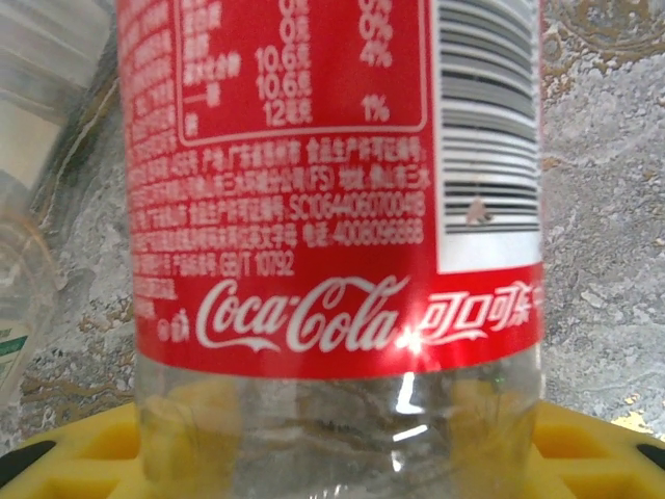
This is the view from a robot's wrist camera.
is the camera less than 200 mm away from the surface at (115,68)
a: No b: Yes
b

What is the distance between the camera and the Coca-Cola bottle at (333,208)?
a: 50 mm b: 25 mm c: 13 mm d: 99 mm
a

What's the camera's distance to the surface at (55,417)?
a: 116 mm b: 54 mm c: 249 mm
a

